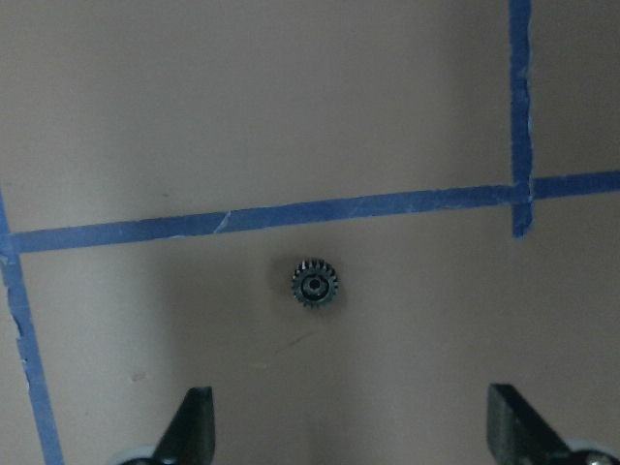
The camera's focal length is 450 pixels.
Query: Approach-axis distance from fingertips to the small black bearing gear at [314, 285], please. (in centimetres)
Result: approx. 5.5 centimetres
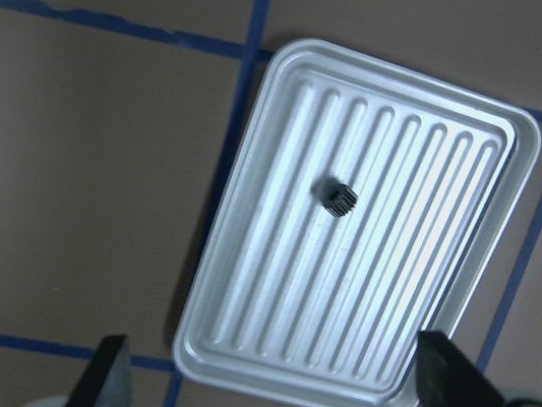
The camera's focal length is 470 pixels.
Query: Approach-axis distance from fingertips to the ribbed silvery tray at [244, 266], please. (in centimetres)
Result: approx. 18.0 centimetres
